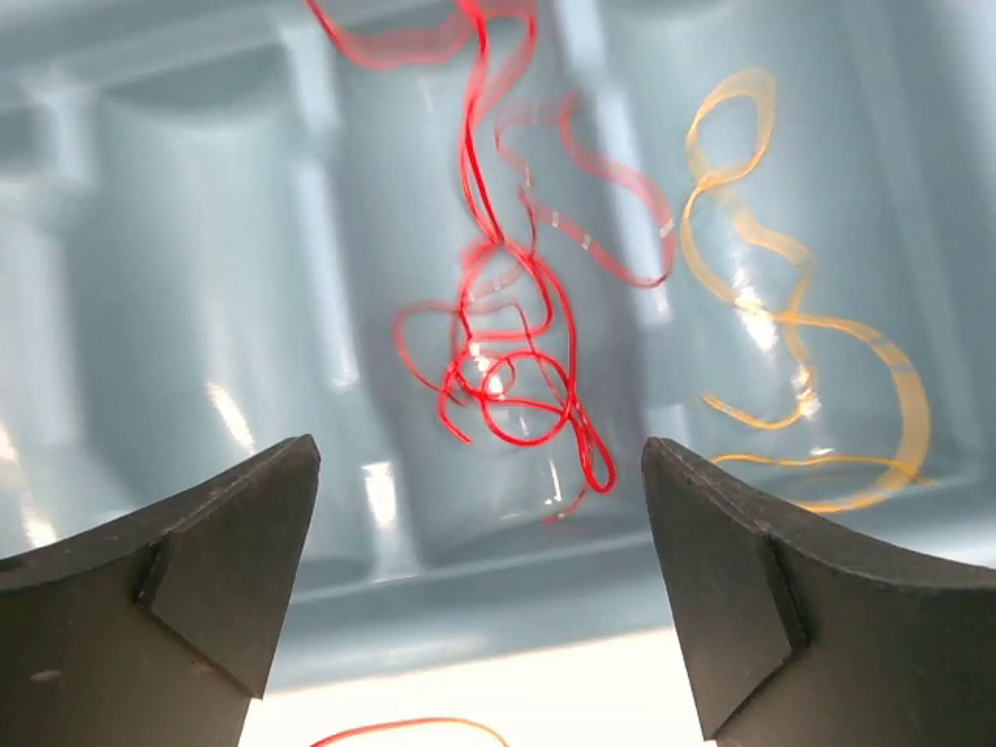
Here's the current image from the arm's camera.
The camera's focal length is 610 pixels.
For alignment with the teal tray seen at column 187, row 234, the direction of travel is left.
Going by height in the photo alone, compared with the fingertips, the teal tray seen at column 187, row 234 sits higher.
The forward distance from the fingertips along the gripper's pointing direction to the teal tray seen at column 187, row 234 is 17.2 centimetres.
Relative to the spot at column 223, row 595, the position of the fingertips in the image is higher.
